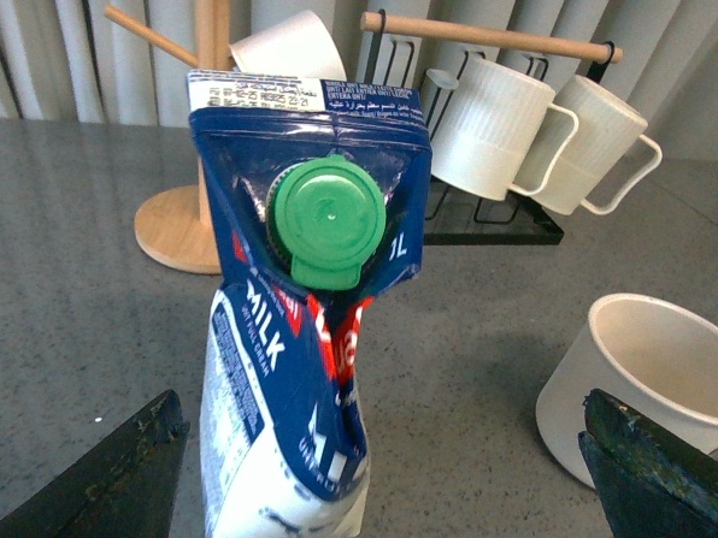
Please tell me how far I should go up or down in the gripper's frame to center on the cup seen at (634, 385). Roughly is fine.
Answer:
8 cm down.
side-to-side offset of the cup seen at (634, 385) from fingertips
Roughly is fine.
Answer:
14 cm to the right.
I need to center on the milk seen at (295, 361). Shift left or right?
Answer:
Left.
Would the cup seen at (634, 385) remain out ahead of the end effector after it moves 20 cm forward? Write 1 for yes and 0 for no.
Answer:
0
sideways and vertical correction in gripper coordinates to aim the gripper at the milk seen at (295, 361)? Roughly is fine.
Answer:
2 cm to the left / 2 cm down.
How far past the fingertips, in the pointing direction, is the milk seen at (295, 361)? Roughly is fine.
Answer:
About 4 cm.
